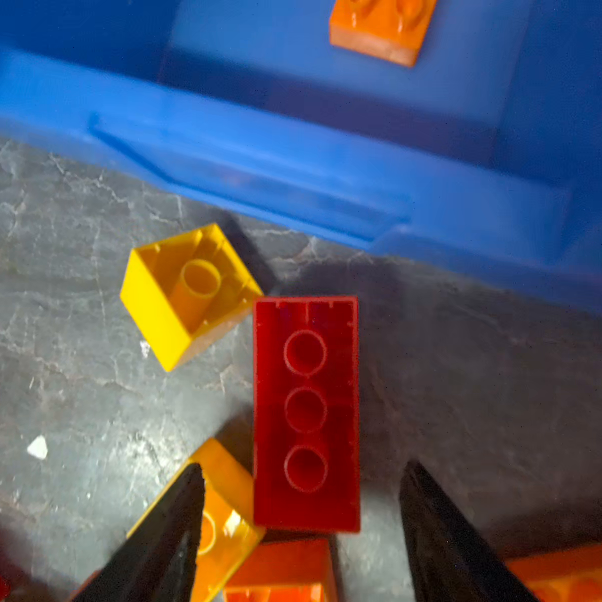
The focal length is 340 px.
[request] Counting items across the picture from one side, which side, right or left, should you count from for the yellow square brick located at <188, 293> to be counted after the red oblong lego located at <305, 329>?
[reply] right
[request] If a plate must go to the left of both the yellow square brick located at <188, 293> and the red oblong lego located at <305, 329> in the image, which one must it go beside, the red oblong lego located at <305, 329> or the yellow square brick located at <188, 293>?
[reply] the yellow square brick
